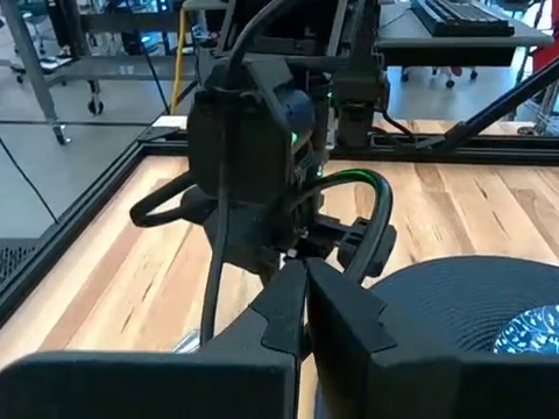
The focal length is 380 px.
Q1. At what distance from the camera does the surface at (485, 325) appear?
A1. About 361 mm

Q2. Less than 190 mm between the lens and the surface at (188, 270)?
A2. No

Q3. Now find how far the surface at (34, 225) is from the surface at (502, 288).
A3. About 2074 mm

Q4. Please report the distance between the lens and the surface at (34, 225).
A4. About 1859 mm

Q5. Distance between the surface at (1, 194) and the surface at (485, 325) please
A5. About 2494 mm

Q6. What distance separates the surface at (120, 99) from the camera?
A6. About 3333 mm

